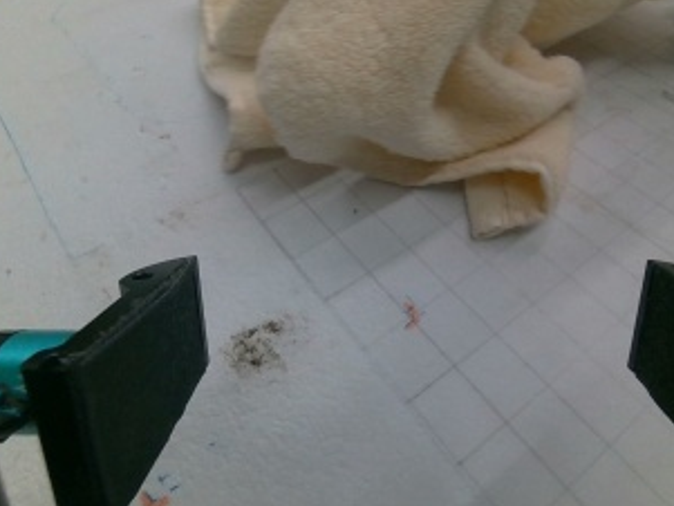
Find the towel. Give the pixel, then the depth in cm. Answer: (422, 77), 17 centimeters
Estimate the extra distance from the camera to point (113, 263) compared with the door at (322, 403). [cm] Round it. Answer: Door not found
